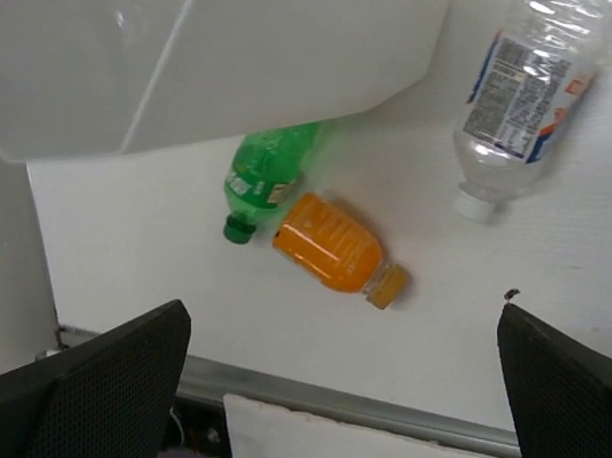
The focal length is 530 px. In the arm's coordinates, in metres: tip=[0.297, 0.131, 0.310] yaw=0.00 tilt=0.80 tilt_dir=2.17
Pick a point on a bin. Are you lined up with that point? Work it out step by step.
Bin: at (269, 20)
Spot straight below the gripper: (555, 192)
Error right in the picture ≈ -0.078 m
Error up in the picture ≈ 0.093 m
Picture right, in the arm's axes = (cos(yaw), sin(yaw)) = (cos(0.00), sin(0.00)) = (1.000, 0.000)
Picture up, in the arm's axes = (-sin(yaw), cos(yaw)) = (0.000, 1.000)
Move = error right · picture right + error up · picture up = -0.078 · (1.000, 0.000) + 0.093 · (0.000, 1.000) = (-0.078, 0.093) m
New position = tip + move = (0.297, 0.131) + (-0.078, 0.093) = (0.219, 0.224) m
Distance to move = √((-0.078)² + 0.093²) = 0.121 m
Lined up (within 0.02 m)? 0.121 ≥ 0.02, so no
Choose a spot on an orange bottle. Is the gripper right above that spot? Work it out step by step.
Orange bottle: at (330, 246)
Spot straight below the gripper: (555, 192)
Error right in the picture ≈ -0.168 m
Error up in the picture ≈ -0.052 m
Picture right, in the arm's axes = (cos(yaw), sin(yaw)) = (cos(0.00), sin(0.00)) = (1.000, 0.000)
Picture up, in the arm's axes = (-sin(yaw), cos(yaw)) = (0.000, 1.000)
Move = error right · picture right + error up · picture up = -0.168 · (1.000, 0.000) + (-0.052) · (0.000, 1.000) = (-0.168, -0.052) m
New position = tip + move = (0.297, 0.131) + (-0.168, -0.052) = (0.129, 0.079) m
Distance to move = √((-0.168)² + (-0.052)²) = 0.176 m
Lined up (within 0.02 m)? 0.176 ≥ 0.02, so no
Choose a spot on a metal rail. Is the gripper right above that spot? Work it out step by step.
Metal rail: at (377, 411)
Spot straight below the gripper: (555, 192)
Error right in the picture ≈ -0.154 m
Error up in the picture ≈ -0.239 m
Picture right, in the arm's axes = (cos(yaw), sin(yaw)) = (cos(0.00), sin(0.00)) = (1.000, 0.000)
Picture up, in the arm's axes = (-sin(yaw), cos(yaw)) = (0.000, 1.000)
Move = error right · picture right + error up · picture up = -0.154 · (1.000, 0.000) + (-0.239) · (0.000, 1.000) = (-0.154, -0.239) m
New position = tip + move = (0.297, 0.131) + (-0.154, -0.239) = (0.143, -0.108) m
Distance to move = √((-0.154)² + (-0.239)²) = 0.284 m
Lined up (within 0.02 m)? 0.284 ≥ 0.02, so no
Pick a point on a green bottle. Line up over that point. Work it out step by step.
Green bottle: at (261, 172)
Spot straight below the gripper: (555, 192)
Error right in the picture ≈ -0.247 m
Error up in the picture ≈ 0.005 m
Picture right, in the arm's axes = (cos(yaw), sin(yaw)) = (cos(0.00), sin(0.00)) = (1.000, 0.000)
Picture up, in the arm's axes = (-sin(yaw), cos(yaw)) = (0.000, 1.000)
Move = error right · picture right + error up · picture up = -0.247 · (1.000, 0.000) + 0.005 · (0.000, 1.000) = (-0.247, 0.005) m
New position = tip + move = (0.297, 0.131) + (-0.247, 0.005) = (0.050, 0.136) m
Distance to move = √((-0.247)² + 0.005²) = 0.247 m
Already lined up (within 0.02 m)? 0.247 ≥ 0.02, so no
